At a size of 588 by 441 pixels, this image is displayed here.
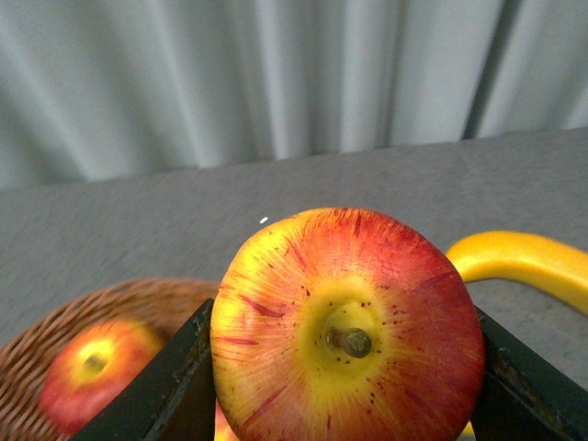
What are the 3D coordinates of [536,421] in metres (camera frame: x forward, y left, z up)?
(0.067, -0.045, -0.036)

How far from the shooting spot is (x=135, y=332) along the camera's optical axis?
0.23 metres

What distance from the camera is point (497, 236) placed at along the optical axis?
0.32m

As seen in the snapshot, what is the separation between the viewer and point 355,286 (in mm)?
79

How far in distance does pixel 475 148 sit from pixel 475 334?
17.97 inches

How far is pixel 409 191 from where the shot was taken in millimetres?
423

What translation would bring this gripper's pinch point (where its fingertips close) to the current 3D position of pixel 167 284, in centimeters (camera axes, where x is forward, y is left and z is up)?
(16.1, 9.9, -2.1)

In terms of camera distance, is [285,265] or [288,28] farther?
[288,28]

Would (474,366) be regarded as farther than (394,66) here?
No

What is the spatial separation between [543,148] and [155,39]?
0.48 meters

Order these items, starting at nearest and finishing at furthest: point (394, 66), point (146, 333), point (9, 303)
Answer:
point (146, 333) → point (9, 303) → point (394, 66)

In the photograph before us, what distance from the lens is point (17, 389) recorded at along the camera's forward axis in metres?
0.24

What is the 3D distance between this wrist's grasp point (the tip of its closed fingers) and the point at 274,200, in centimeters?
32.8

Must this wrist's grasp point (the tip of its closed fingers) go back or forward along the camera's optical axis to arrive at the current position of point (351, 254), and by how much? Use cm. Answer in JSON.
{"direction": "back", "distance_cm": 2.1}

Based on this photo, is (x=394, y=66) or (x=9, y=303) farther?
(x=394, y=66)

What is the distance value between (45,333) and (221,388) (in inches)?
9.02

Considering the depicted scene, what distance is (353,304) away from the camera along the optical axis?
78mm

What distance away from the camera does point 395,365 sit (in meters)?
0.07

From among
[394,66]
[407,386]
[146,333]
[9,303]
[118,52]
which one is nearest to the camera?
[407,386]

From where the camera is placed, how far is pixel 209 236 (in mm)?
388

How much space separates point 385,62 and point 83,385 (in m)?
0.41

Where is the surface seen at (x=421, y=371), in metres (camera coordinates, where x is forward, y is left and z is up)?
(0.073, -0.025, -0.029)

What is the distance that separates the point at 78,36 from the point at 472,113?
45.9cm

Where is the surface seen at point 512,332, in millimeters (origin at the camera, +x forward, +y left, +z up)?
(296, -178, -87)

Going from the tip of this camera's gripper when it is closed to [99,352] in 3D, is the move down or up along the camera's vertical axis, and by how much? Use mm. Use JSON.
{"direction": "down", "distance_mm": 54}

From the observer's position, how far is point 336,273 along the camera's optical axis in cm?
8.0

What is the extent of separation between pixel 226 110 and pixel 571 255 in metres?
0.38
